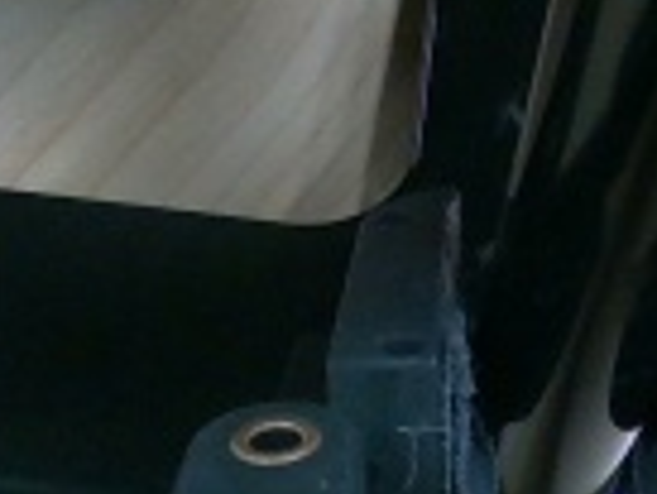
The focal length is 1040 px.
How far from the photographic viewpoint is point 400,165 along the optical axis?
0.481ft

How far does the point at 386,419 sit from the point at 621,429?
0.024 m

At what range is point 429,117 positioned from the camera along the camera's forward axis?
140mm

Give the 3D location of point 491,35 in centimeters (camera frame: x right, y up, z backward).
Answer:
(2.3, 3.0, -14.8)

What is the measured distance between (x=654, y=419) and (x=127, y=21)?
107 mm

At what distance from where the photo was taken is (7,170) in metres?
0.149

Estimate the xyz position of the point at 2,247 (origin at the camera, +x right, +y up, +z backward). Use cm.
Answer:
(-3.6, 0.0, -12.4)

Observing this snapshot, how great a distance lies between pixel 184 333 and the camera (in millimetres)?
115

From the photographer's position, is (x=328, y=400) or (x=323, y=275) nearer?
(x=328, y=400)

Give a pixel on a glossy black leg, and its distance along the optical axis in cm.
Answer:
(649, 98), 6.4 cm

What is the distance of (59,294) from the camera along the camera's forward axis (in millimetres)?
118

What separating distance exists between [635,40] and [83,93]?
0.358 feet

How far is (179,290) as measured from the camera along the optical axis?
120 mm

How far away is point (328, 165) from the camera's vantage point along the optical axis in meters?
0.149

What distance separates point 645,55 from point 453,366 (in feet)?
0.099

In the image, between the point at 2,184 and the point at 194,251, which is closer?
the point at 194,251

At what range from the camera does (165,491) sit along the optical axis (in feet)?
0.333

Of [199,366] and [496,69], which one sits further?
[496,69]
